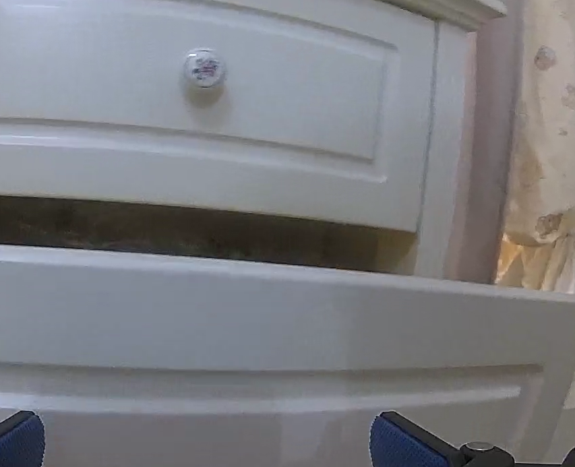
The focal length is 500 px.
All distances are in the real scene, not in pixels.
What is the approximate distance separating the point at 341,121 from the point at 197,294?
0.26 m

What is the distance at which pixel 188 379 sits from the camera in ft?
0.55

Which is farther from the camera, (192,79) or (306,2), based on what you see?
(306,2)

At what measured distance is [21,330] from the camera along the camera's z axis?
143 millimetres

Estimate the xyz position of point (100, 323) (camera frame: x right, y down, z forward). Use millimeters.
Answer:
(-60, 29, 153)

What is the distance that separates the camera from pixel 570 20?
36.25 inches

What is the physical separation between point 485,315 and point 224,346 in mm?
123

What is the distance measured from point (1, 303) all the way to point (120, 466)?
0.07m

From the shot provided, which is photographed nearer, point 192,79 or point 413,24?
point 192,79

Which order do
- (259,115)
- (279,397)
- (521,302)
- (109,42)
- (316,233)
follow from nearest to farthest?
(279,397) → (521,302) → (109,42) → (259,115) → (316,233)

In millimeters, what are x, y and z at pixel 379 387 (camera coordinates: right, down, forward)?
(40, 63, 202)

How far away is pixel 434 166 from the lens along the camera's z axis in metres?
0.43

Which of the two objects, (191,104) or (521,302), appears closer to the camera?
(521,302)

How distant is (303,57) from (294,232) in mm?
161

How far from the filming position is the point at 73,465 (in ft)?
0.51

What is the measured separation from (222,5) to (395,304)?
259 millimetres

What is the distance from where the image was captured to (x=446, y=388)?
21.9cm

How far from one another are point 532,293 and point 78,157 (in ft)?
0.95

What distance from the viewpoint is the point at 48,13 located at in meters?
0.30

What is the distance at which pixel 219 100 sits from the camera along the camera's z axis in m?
0.35

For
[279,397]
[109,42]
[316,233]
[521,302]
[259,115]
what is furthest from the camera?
[316,233]

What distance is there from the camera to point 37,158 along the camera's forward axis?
30.7cm

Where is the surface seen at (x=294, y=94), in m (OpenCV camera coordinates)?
(0.007, -0.105, 0.371)
